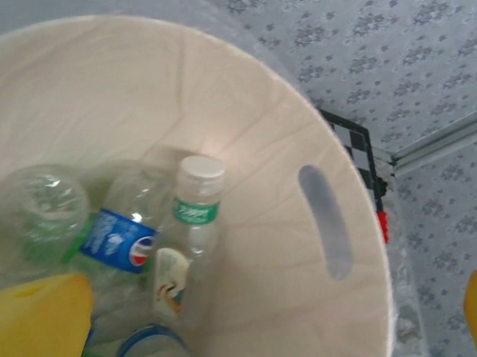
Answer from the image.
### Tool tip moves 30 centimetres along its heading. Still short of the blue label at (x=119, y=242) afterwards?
Nope.

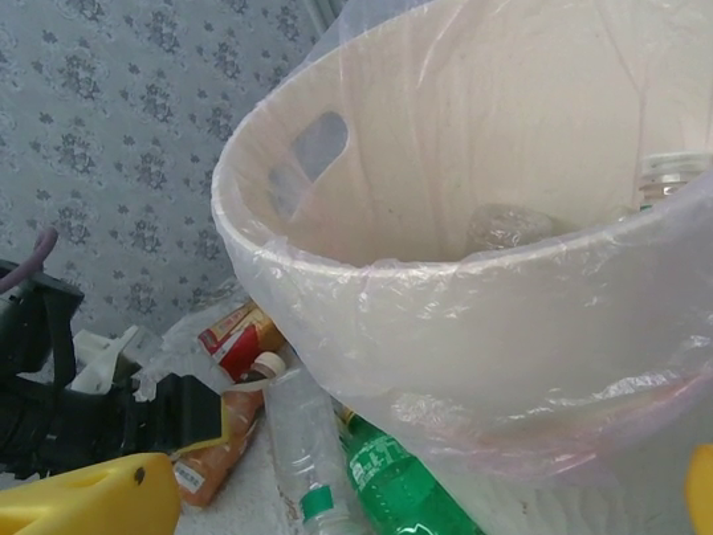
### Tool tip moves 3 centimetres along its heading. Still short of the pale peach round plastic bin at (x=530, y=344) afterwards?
Yep.

